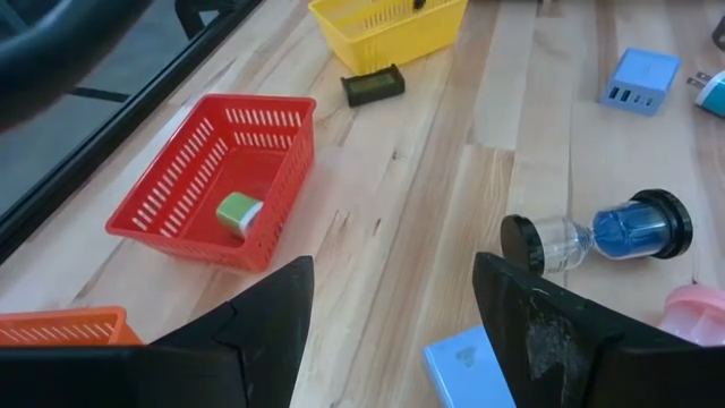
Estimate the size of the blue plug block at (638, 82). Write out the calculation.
True size ≈ 5.8 cm
Edges: (627, 108), (652, 52)
Size in pixels = √((652 - 627)² + (108 - 52)²) = 61 px
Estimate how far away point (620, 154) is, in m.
0.304
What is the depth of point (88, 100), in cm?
206.6
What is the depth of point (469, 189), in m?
0.303
